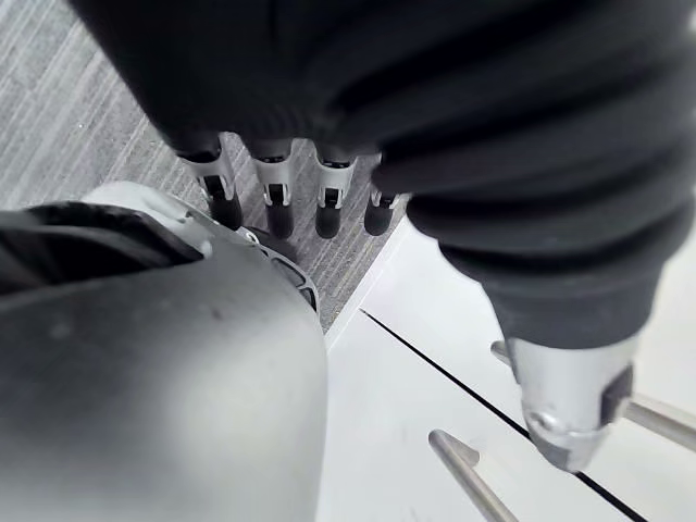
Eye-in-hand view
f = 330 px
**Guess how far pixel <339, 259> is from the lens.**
64.9 centimetres or so.

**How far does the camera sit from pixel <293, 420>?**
Depth: 10.2 centimetres.

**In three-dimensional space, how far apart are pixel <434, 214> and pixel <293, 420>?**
Close to 7.6 centimetres.

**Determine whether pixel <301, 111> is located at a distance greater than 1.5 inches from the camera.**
Yes

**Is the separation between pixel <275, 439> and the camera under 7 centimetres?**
No

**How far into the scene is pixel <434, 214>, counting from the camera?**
Roughly 7.0 centimetres from the viewpoint.

